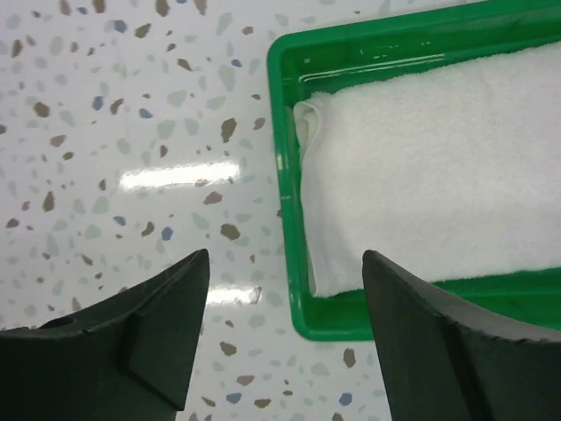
Operator: Depth comparison between the green tray at 286,132 and pixel 181,237: which is farther?
Robot: I think pixel 181,237.
Operator: Can you tell how far the white towel at 440,166 is from the camera? I need it in cm. Roughly is fine.
Robot: Roughly 29 cm from the viewpoint.
Operator: which one is more distant pixel 131,107 or pixel 349,63
Robot: It's pixel 131,107.
Operator: How far does pixel 349,63 sit from the white towel at 440,166? I need it in cm. Roughly is fine.
Robot: Roughly 12 cm.
